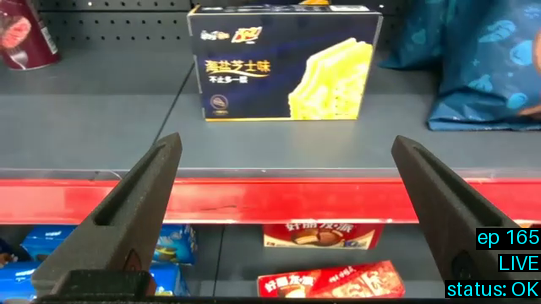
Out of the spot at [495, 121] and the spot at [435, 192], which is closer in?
The spot at [435, 192], by the look of it.
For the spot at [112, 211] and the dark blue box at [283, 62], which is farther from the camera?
The dark blue box at [283, 62] is the more distant one.
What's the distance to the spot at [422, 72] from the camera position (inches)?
14.5 inches from the camera.
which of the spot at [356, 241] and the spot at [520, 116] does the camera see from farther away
The spot at [356, 241] is the more distant one.
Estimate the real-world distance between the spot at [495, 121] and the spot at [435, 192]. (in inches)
Roughly 9.4 inches in a straight line.
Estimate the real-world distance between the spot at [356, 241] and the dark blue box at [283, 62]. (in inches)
About 17.6 inches.
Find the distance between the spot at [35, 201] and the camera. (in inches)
Close to 9.4 inches.
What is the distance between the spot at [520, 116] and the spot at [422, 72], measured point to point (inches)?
Around 5.4 inches.
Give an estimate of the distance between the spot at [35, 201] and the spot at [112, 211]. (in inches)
~8.9 inches
